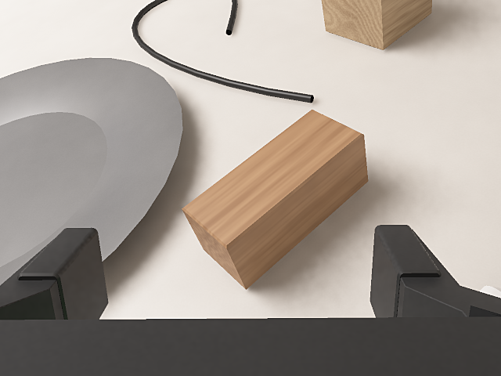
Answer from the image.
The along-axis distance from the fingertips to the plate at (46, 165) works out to 6.5in.
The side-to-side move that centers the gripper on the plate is 5.1in left.
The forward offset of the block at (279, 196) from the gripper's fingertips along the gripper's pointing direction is 2.7in.
